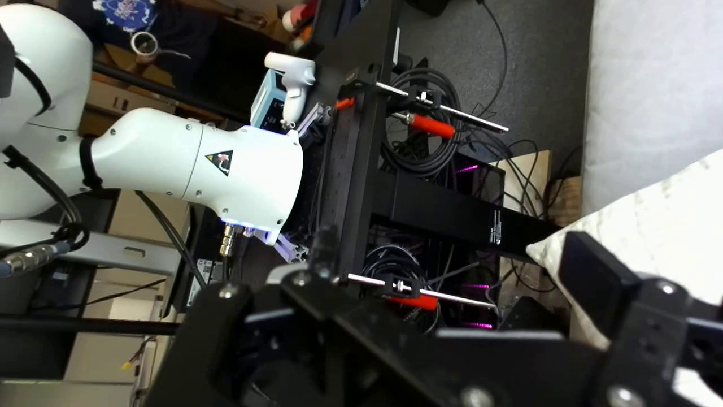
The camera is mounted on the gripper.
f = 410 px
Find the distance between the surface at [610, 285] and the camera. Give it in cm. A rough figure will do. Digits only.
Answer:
13
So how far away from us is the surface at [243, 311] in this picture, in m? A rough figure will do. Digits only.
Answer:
0.10
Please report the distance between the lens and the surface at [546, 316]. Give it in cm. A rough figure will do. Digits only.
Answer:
83
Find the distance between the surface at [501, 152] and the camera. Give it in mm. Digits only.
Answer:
1290
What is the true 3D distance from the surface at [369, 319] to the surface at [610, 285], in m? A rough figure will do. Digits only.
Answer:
0.08
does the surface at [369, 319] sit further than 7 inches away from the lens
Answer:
No
